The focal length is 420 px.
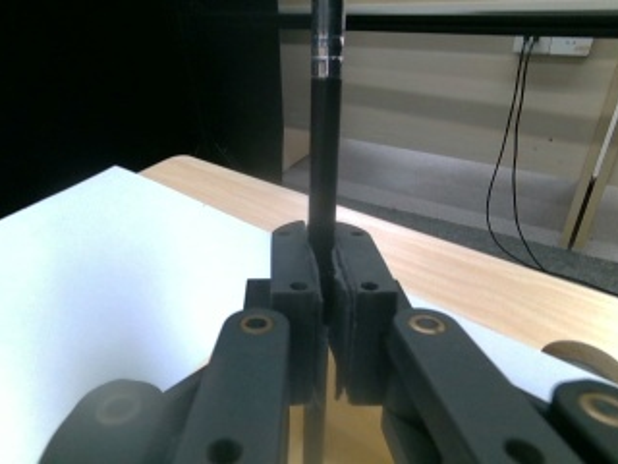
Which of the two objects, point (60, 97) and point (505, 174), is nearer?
point (60, 97)

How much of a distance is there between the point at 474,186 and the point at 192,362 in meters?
1.337

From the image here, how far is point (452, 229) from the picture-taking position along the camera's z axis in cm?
151.2

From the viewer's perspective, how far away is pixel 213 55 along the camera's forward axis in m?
1.196

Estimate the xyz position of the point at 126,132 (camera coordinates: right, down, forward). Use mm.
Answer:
(-492, -268, 1093)

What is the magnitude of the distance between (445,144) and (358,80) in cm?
36.6

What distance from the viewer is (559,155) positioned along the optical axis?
1.228 meters

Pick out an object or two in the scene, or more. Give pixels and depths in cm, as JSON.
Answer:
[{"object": "handle", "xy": [321, 116], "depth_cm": 8.7}]

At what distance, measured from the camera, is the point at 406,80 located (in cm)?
135.6

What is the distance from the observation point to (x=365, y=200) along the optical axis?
1723 millimetres

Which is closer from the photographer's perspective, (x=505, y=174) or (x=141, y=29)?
(x=141, y=29)

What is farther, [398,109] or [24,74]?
[398,109]

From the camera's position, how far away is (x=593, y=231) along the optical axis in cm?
132.4

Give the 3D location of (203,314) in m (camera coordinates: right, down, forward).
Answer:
(-0.080, 0.062, 0.313)

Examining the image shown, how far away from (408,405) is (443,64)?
1360 mm

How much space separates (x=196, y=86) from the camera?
4.135 ft

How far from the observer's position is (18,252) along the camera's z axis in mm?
399

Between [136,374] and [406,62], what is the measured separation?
1295 mm
